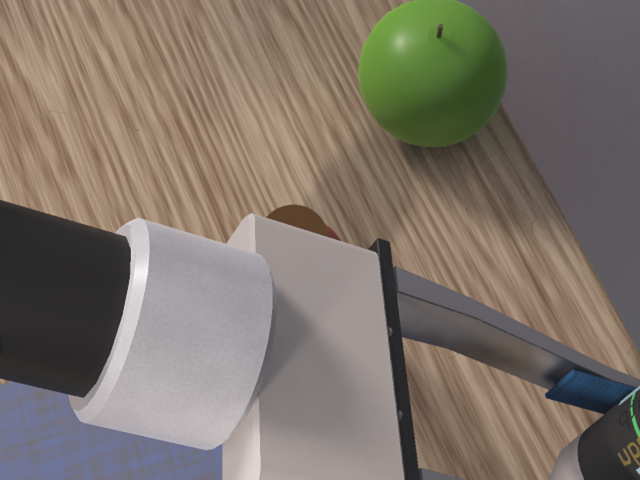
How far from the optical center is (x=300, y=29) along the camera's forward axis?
2.210 ft

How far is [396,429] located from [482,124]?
0.277 meters

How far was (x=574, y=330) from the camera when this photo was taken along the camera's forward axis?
606mm

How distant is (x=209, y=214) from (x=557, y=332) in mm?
197

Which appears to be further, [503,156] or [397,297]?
[503,156]

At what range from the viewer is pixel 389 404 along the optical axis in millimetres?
374

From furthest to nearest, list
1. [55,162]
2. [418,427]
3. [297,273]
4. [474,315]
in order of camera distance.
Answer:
1. [55,162]
2. [418,427]
3. [474,315]
4. [297,273]

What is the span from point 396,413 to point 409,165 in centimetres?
28.6

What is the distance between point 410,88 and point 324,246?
20.1cm

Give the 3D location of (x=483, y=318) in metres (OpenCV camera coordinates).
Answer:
(0.061, 0.029, 0.428)

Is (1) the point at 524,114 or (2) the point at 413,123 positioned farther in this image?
(1) the point at 524,114

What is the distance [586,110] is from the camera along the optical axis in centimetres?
140.2

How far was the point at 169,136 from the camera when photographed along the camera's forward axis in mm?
648

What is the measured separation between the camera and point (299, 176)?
25.16 inches

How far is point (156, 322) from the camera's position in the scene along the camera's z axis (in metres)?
0.330

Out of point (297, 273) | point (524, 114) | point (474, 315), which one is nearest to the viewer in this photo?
point (297, 273)

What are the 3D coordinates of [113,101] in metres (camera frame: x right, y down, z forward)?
(-0.118, -0.079, 0.657)

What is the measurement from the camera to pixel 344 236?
626 mm

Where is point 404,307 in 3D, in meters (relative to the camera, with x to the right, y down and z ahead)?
(0.031, 0.025, 0.419)

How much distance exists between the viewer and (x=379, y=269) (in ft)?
1.357

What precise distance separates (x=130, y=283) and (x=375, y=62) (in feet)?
0.966
